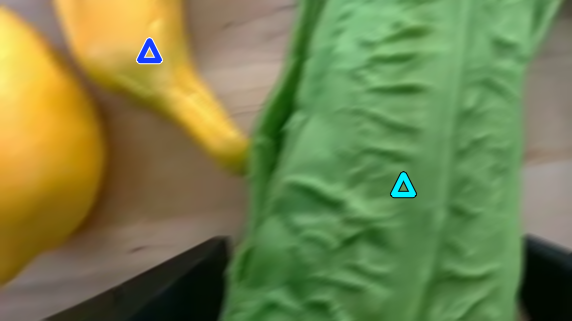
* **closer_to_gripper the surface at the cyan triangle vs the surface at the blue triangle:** the surface at the cyan triangle
